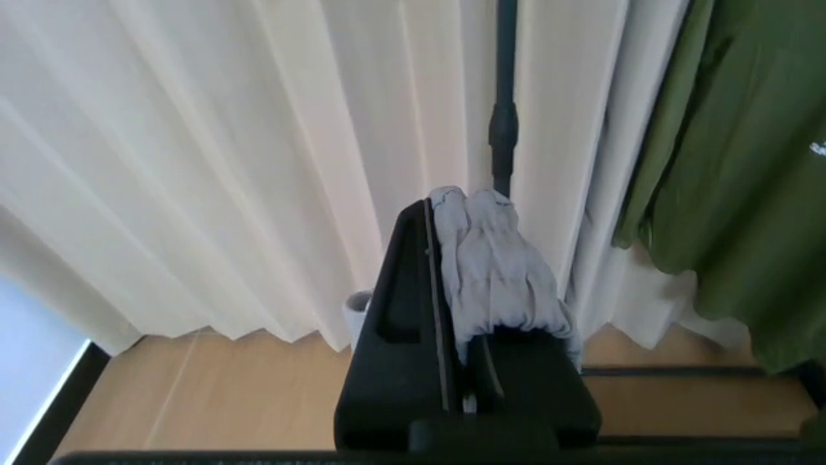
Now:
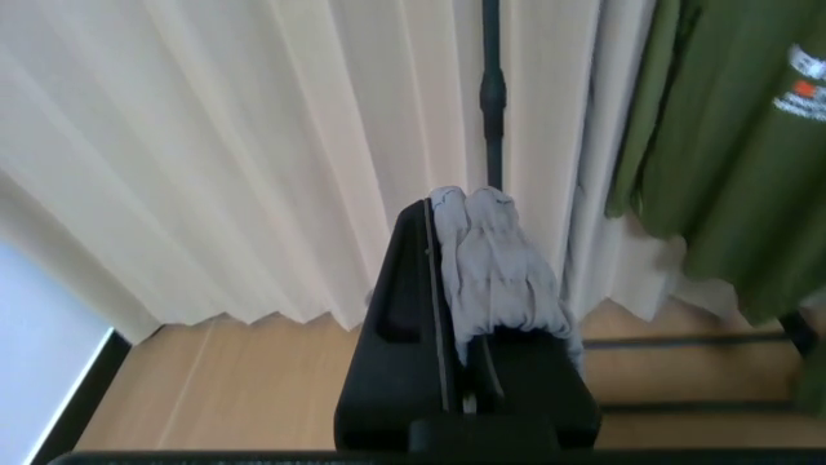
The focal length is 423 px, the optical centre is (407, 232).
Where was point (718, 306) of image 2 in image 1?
[724, 339]
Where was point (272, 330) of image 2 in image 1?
[258, 347]
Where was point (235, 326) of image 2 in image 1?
[220, 340]
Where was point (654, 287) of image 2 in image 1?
[659, 316]
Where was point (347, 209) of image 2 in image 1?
[340, 228]
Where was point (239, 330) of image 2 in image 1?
[224, 344]
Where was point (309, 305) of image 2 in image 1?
[296, 324]
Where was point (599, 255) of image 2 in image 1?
[603, 282]
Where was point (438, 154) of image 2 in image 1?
[437, 176]
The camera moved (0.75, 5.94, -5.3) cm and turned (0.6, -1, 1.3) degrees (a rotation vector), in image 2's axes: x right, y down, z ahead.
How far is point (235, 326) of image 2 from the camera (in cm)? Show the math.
In image 1: (220, 340)
Lens distortion: small
Corrected for the turn = (220, 340) rotated by (-0.6, 1, -1.3) degrees = (231, 348)
Parallax in y = 348 − 326 = 22 px
Pixels from centre = 348 − 232 = 116 px
Depth = (focal length × move down − pixels from centre × move ahead) / parallax = (423 × 5.94 − 116 × (-5.3)) / 22 = (2512.62 − (-614.8)) / 22 = 3127.42 / 22 = 142.2 cm
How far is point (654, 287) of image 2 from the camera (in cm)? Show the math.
In image 1: (659, 316)
Lens distortion: small
Corrected for the turn = (659, 316) rotated by (-0.6, 1, -1.3) degrees = (672, 316)
Parallax in y = 316 − 287 = 29 px
Pixels from centre = 316 − 232 = 84 px
Depth = (focal length × move down − pixels from centre × move ahead) / parallax = (423 × 5.94 − 84 × (-5.3)) / 29 = (2512.62 − (-445.2)) / 29 = 2957.82 / 29 = 102.0 cm
